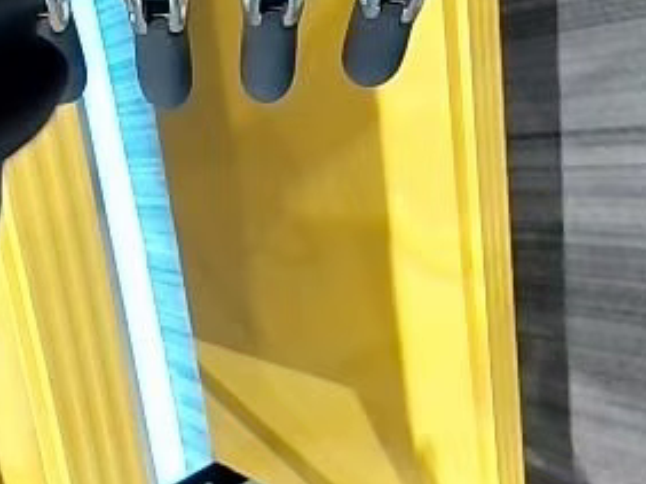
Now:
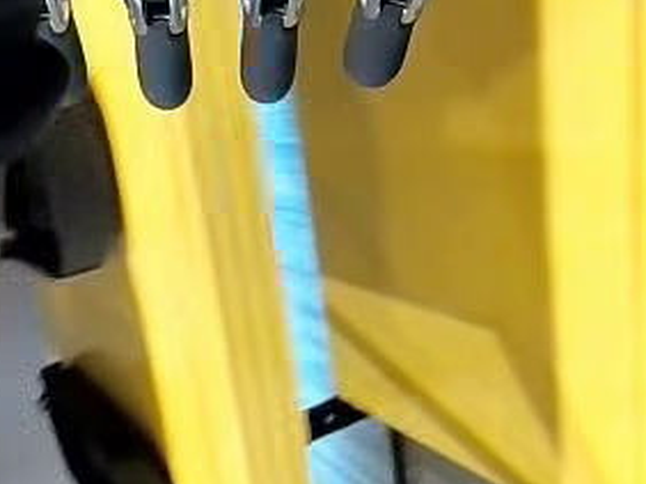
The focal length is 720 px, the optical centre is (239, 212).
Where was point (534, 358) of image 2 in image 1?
[391, 414]
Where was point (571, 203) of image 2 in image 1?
[414, 265]
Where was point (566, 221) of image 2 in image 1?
[411, 282]
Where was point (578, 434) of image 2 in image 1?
out of view
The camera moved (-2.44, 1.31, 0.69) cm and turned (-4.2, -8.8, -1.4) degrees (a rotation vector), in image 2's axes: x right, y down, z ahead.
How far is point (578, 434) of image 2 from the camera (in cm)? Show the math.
Same point in image 1: out of view, so can't triangulate
Depth by eye ≈ 62.3 cm
